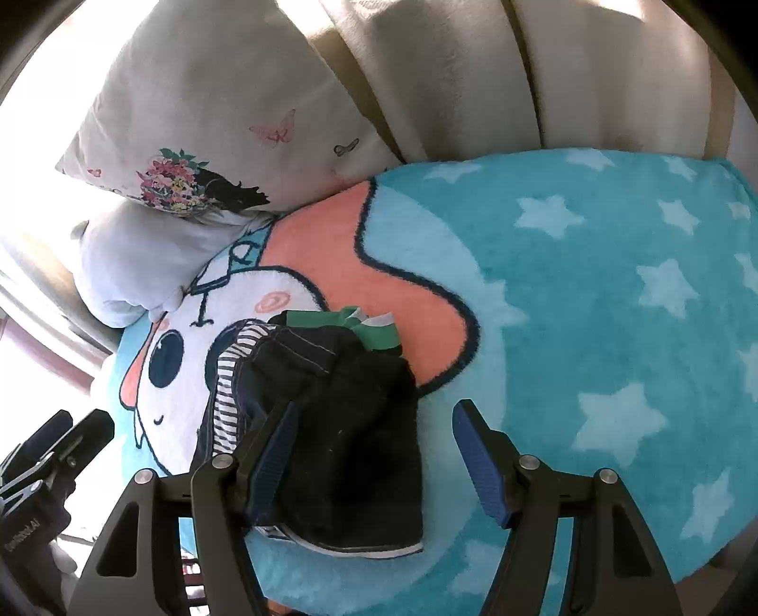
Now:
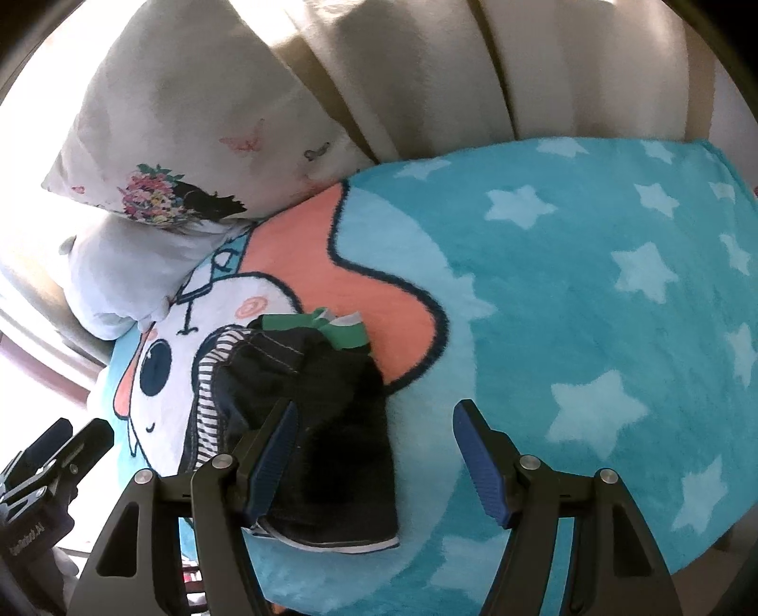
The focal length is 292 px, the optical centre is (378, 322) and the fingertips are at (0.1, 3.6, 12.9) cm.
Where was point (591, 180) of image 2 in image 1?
[617, 193]
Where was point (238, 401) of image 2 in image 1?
[264, 399]
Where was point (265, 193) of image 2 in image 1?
[290, 186]
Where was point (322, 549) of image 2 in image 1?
[346, 554]
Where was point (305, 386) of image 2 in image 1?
[335, 387]
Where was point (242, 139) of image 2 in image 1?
[271, 128]
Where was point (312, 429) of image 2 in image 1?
[344, 431]
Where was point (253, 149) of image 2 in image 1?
[282, 140]
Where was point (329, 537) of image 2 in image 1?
[352, 542]
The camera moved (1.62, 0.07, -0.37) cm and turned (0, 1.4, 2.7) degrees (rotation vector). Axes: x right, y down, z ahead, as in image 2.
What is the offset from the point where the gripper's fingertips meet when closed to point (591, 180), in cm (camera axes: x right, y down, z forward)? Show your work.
Same point in image 1: (617, 193)
Lens distortion: too large to triangulate
Depth ~ 19.6 cm
Right of the camera ~ 20.0 cm
Down from the camera ~ -13.4 cm
Offset = (right, down, depth) - fingertips = (20.0, -13.4, 19.6) - (0.1, 3.6, 12.9) = (19.9, -17.0, 6.7) cm
If I closed now, would that point be between the fingertips? no
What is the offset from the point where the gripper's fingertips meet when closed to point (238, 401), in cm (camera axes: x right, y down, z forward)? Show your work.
Same point in image 1: (264, 399)
Lens distortion: too large to triangulate
Depth ~ 15.8 cm
Right of the camera ~ -8.5 cm
Down from the camera ~ 4.8 cm
Offset = (right, down, depth) - fingertips = (-8.5, 4.8, 15.8) - (0.1, 3.6, 12.9) = (-8.6, 1.2, 2.9) cm
If I closed now, would that point be between the fingertips? no
